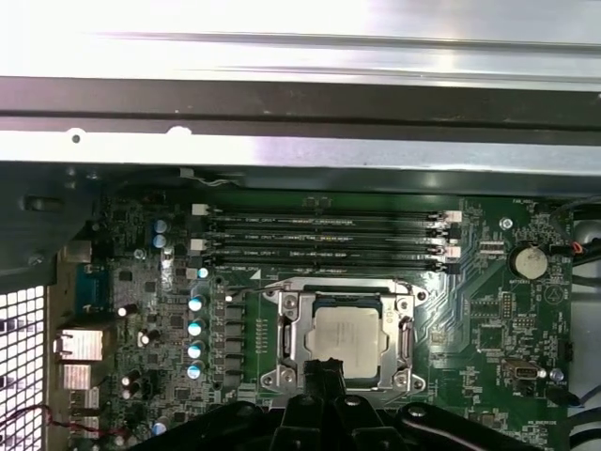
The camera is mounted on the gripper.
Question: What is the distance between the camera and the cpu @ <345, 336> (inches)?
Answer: 9

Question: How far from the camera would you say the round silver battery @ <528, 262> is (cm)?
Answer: 23

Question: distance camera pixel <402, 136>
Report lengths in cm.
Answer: 8

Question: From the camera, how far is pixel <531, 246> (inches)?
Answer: 9

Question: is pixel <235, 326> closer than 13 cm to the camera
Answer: No.

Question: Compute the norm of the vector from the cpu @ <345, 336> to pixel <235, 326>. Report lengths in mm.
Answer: 67

